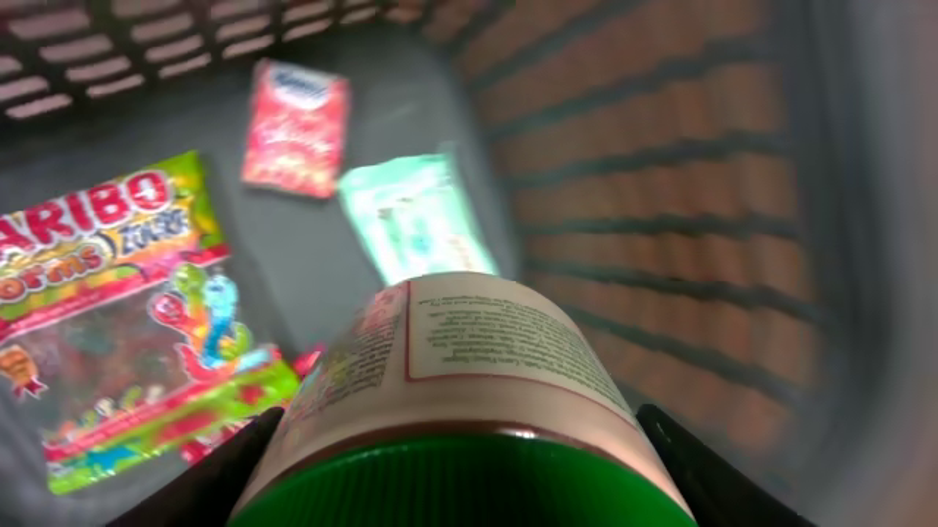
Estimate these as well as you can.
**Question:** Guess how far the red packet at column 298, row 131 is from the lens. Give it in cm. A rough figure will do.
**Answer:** about 28 centimetres

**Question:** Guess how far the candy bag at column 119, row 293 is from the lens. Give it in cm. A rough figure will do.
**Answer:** about 26 centimetres

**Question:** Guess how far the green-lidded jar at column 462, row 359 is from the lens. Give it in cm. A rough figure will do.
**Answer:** about 7 centimetres

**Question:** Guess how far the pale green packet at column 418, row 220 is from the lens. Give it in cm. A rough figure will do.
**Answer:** about 32 centimetres

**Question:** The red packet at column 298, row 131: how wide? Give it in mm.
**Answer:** about 55 millimetres

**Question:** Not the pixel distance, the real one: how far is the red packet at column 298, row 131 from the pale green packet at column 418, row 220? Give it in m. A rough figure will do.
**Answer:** about 0.09 metres

